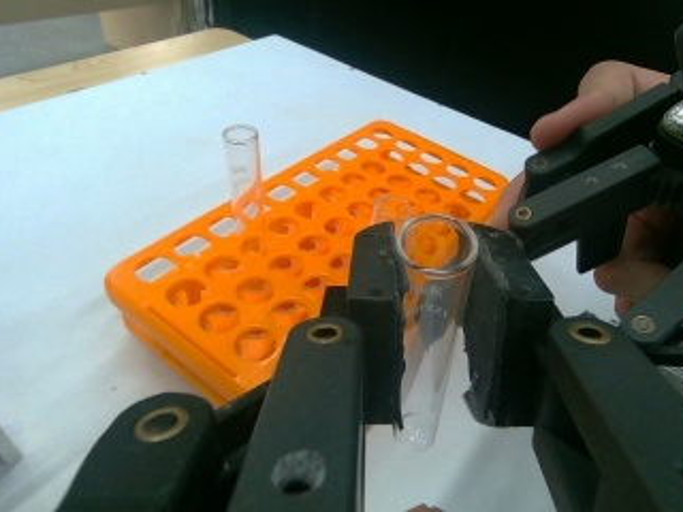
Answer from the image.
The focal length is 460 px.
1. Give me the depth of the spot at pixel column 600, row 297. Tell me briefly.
317 mm or so.
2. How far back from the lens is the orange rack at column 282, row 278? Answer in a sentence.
The orange rack at column 282, row 278 sits about 239 mm away.
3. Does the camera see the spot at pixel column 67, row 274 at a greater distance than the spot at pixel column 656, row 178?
Yes.
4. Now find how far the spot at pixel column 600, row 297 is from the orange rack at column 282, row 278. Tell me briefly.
230 mm
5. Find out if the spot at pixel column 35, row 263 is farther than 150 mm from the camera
Yes.
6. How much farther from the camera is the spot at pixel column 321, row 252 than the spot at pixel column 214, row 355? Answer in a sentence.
The spot at pixel column 321, row 252 is 56 mm farther back.
